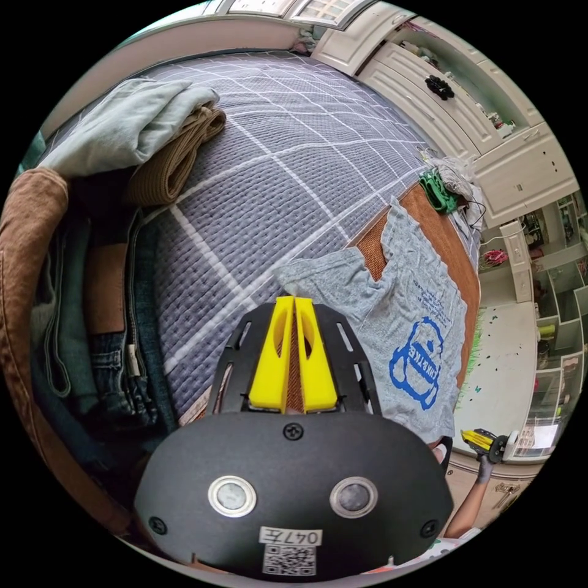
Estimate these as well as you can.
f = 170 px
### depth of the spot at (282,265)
39.7 cm

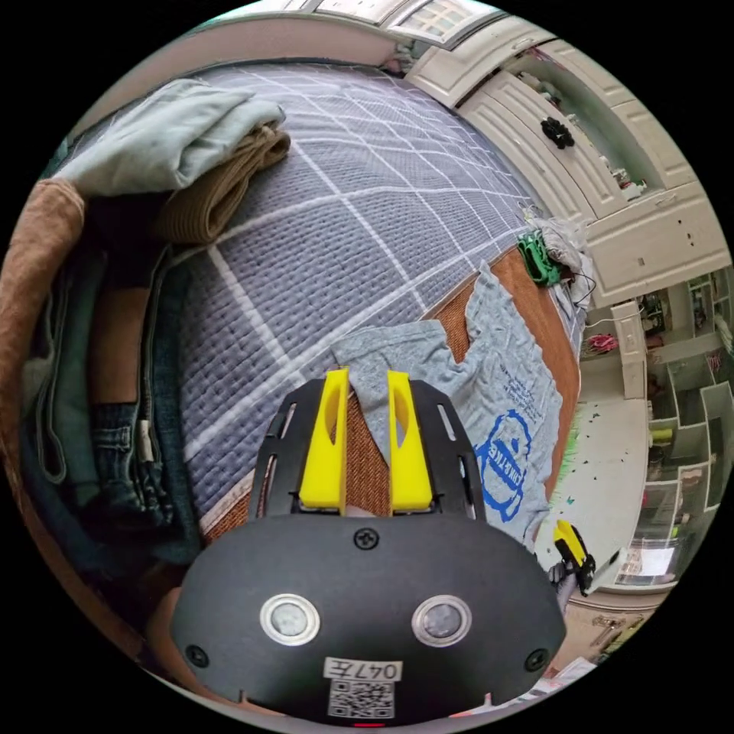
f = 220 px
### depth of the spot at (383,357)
43.0 cm

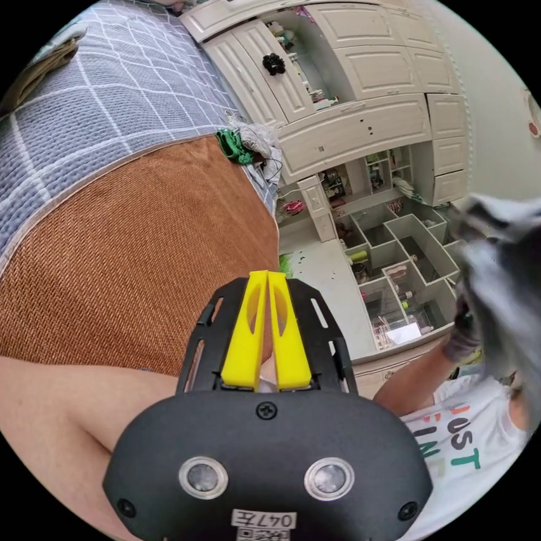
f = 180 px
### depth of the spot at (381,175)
337.2 cm

